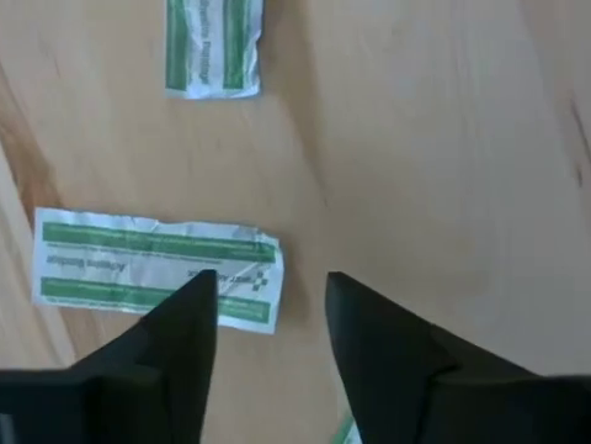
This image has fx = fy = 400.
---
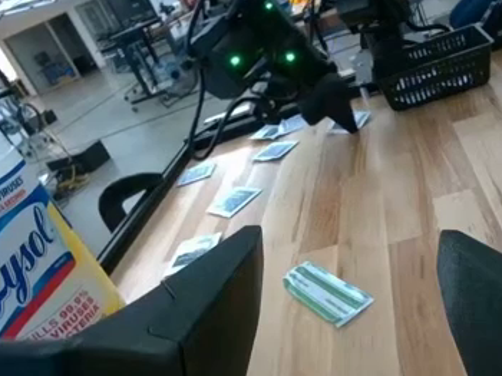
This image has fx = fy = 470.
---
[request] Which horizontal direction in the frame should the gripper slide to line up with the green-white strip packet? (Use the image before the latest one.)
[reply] left
